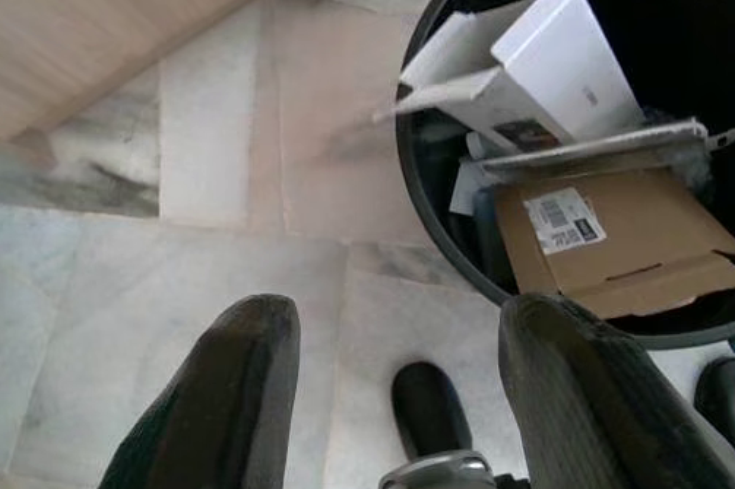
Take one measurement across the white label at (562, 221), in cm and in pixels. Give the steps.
Actual size ≈ 4.8 cm
Endpoints: (535, 230), (592, 212)
Apparent size = sqrt((592 - 535)^2 + (230 - 212)^2) = 60 px
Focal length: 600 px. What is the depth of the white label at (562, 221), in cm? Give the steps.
Distance = focal length * actual size / apparent size = 600 * 4.8 / 60 = 48.0 cm
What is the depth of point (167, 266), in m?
0.699
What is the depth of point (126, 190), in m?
0.715
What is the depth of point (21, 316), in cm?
71.8
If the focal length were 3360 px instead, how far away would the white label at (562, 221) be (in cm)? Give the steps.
Distance = focal length * actual size / apparent size = 3360 * 4.8 / 60 = 268.8 cm
